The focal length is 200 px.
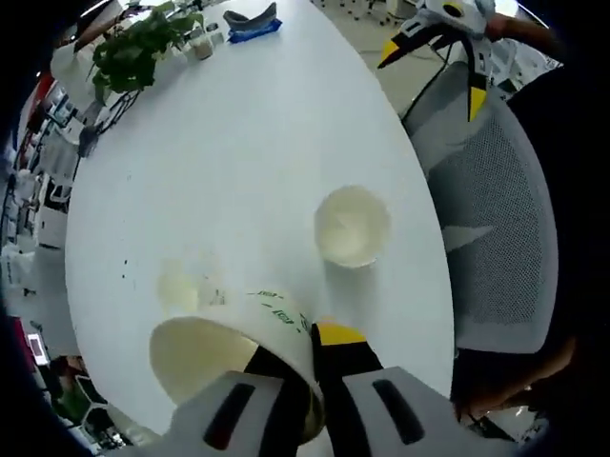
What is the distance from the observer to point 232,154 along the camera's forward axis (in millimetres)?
311

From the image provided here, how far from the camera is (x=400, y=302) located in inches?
10.03

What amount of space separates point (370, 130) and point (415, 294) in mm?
274

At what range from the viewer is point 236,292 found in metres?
0.269

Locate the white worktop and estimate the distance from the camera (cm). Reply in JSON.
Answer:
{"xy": [238, 162], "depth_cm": 30.7}

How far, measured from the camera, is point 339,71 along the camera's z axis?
34.2 cm

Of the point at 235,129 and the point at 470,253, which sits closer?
the point at 470,253

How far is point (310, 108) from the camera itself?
0.322 m

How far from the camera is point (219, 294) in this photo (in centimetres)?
25.4

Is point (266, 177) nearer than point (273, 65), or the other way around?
point (266, 177)

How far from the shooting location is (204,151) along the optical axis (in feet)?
1.041

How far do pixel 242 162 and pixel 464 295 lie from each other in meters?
0.429

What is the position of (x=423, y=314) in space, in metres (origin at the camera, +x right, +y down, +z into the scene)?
(0.171, 0.131, 0.249)

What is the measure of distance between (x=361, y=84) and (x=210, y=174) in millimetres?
347

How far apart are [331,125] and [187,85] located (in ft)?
1.443

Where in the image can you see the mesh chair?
[501, 228]

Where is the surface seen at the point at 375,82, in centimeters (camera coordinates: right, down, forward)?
(13.8, -31.0, 33.2)

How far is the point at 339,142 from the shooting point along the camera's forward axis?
11.98 inches

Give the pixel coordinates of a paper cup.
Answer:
(233,357)

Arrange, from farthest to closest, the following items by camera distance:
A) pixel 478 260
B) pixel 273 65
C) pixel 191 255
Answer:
pixel 273 65
pixel 191 255
pixel 478 260
